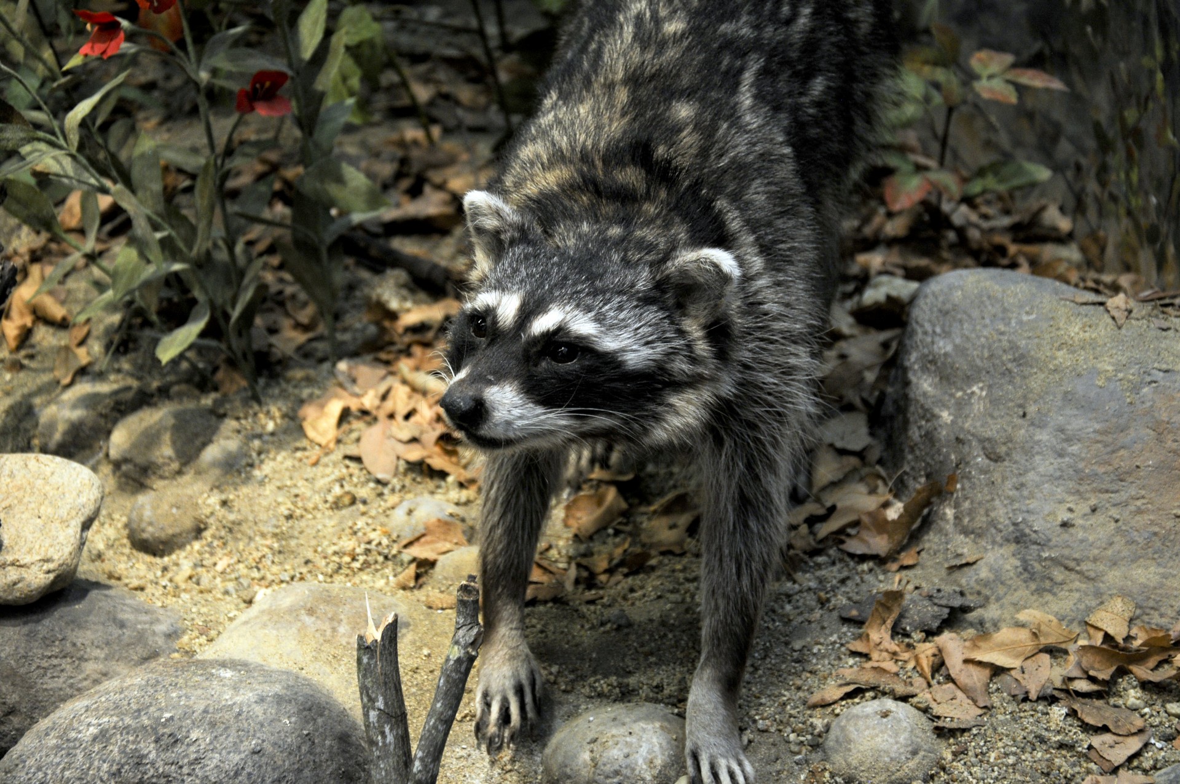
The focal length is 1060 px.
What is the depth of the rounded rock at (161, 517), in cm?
444.9
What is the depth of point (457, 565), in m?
4.391
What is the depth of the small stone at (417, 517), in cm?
464.5
